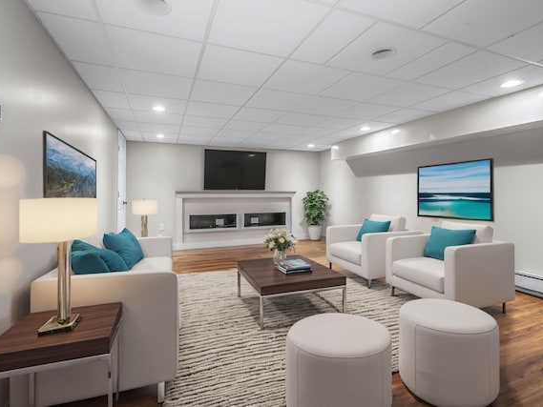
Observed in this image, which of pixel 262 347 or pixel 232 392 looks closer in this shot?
pixel 232 392

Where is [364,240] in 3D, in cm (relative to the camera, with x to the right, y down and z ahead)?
(119, 48, 365)

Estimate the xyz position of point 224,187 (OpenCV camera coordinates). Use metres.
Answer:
(-1.12, -0.39, 6.91)

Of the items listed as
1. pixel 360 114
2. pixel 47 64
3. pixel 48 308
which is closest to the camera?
pixel 48 308

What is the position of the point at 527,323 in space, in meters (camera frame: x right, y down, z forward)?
(2.39, 1.12, 2.62)

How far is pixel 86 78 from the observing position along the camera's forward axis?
2.95 m

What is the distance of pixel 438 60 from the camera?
248 centimetres

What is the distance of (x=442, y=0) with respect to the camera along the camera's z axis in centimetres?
172

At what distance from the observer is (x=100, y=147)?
3852 mm

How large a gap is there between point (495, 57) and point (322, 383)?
9.44 feet

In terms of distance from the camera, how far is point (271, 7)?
1.82m

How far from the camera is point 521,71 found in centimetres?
264

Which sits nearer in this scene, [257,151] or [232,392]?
[232,392]

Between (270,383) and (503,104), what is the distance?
3823 millimetres

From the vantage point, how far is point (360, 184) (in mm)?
6346

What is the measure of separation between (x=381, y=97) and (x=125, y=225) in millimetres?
5548

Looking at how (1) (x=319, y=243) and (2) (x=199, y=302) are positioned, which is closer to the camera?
(2) (x=199, y=302)

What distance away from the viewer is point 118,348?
1678 mm

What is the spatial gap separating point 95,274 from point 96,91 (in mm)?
2499

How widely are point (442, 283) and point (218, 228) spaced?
5185mm

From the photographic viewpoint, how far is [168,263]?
3139 mm

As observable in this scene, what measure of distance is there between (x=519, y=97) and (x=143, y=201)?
5.20 meters

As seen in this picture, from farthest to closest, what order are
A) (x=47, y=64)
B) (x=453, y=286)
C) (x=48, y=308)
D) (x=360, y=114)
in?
(x=360, y=114), (x=453, y=286), (x=47, y=64), (x=48, y=308)
